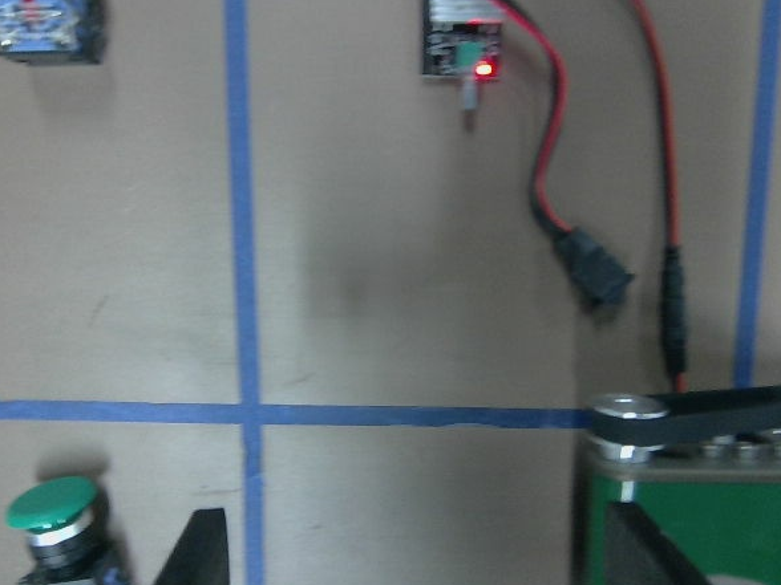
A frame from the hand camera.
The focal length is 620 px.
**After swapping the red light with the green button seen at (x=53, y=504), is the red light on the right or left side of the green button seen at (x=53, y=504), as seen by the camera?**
left

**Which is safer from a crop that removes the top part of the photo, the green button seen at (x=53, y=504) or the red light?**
the green button

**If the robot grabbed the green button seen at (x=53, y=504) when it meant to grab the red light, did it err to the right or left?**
left

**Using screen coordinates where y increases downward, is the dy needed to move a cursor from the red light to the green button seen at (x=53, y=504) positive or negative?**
positive

